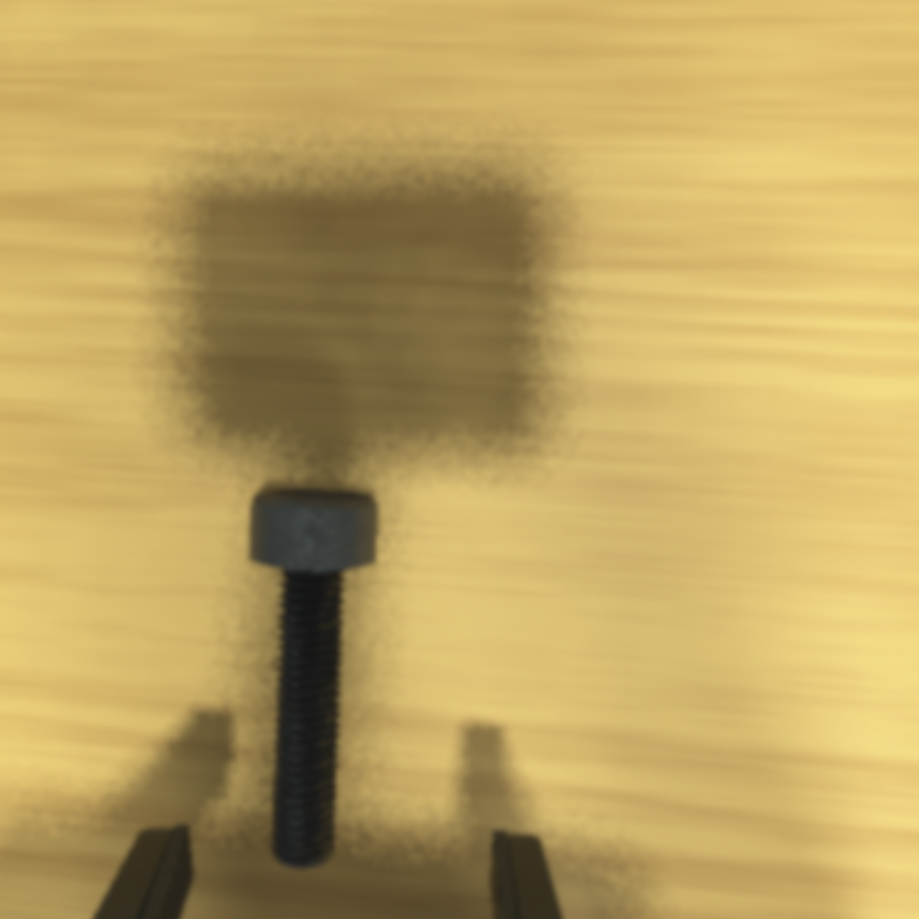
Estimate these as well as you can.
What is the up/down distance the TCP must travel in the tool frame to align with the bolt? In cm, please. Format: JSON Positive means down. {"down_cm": -1.5}
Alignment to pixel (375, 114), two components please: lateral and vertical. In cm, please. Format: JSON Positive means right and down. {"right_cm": 0.3, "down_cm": -10.3}
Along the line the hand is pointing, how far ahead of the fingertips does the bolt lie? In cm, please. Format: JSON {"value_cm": 3.0}
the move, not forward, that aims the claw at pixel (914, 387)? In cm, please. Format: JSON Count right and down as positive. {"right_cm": 9.9, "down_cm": -5.8}
